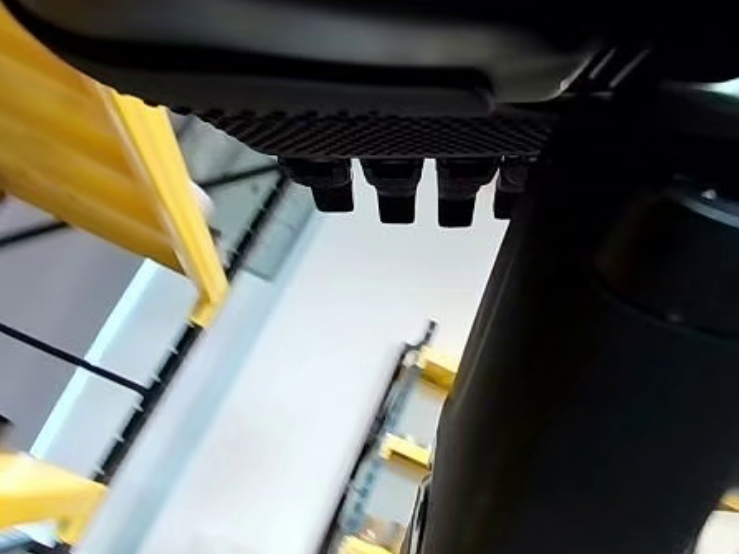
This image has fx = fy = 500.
<question>Depth estimate for the spot at 485,156, please. Round it.</question>
<answer>about 9 centimetres</answer>
<question>Depth estimate for the spot at 475,401, please. Round it.</question>
<answer>about 7 centimetres</answer>
<question>Depth estimate for the spot at 448,109, please. Round it.</question>
<answer>about 6 centimetres</answer>
<question>Depth estimate for the spot at 533,129, please. Round it.</question>
<answer>about 7 centimetres</answer>
<question>Depth estimate for the spot at 14,146, please. Round it.</question>
<answer>about 72 centimetres</answer>
<question>Depth estimate for the spot at 536,455, please. Round it.</question>
<answer>about 6 centimetres</answer>
<question>So how far away from us is the spot at 43,164 in this picture? Round it.</question>
<answer>about 74 centimetres</answer>
<question>Give an estimate of the distance between the spot at 536,455 and the spot at 43,164. Round it.</question>
<answer>about 84 centimetres</answer>
